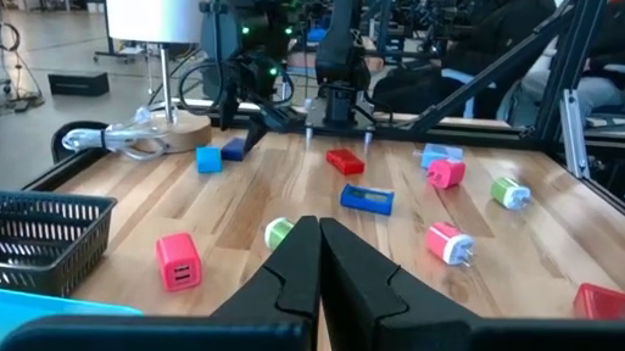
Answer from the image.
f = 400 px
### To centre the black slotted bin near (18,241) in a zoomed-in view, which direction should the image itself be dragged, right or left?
right

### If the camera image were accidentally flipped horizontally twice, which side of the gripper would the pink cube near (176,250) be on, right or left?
left

